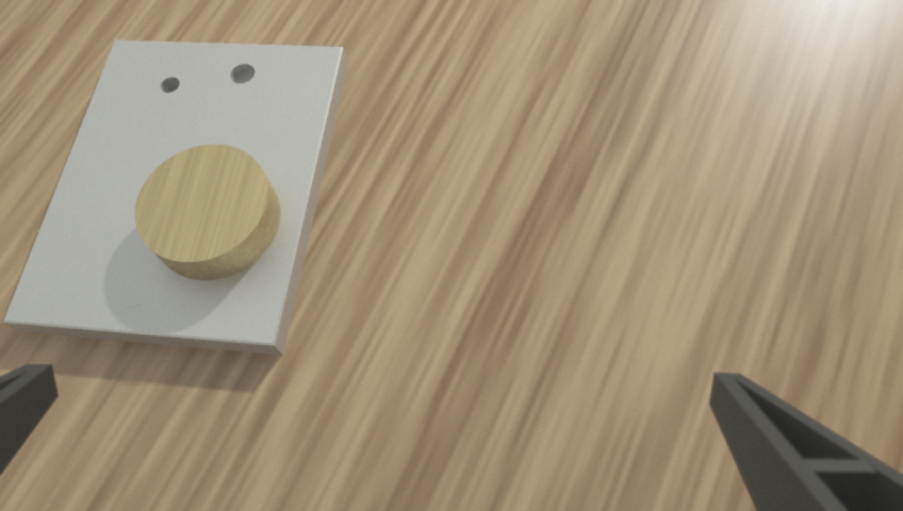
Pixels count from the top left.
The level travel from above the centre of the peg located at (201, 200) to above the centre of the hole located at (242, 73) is 2.1 inches.
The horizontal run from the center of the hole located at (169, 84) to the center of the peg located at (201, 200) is 2.2 inches.
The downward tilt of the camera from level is 63°.
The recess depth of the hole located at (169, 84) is 0.2 inches.
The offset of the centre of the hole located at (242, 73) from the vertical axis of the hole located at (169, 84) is 0.9 inches.
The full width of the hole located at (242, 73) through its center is 0.3 inches.
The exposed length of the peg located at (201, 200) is 0.5 inches.
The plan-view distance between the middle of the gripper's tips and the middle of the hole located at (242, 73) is 5.7 inches.
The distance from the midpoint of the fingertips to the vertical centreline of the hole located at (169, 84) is 6.1 inches.
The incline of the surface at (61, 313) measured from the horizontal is 0°.
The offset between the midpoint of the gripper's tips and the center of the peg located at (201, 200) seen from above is 4.0 inches.
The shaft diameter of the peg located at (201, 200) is 1.5 inches.
